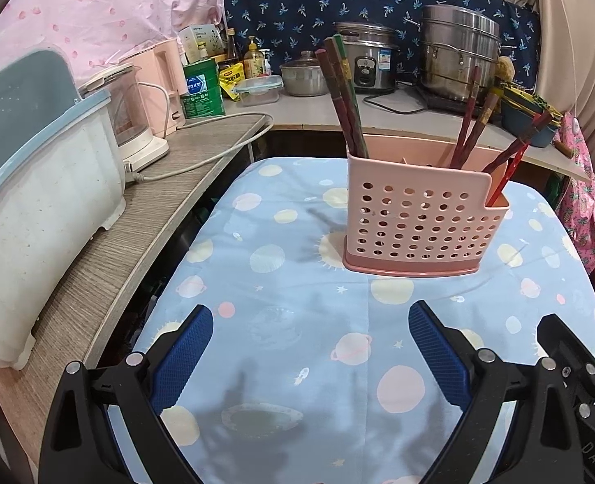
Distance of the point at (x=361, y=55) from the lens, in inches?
24.7 inches.

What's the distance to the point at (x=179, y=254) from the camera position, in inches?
14.3 inches.

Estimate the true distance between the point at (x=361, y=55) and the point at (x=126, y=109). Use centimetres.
69.6 centimetres.

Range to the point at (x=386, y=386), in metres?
0.198 metres.

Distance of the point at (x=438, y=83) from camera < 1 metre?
Yes.

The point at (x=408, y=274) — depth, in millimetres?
278 millimetres.

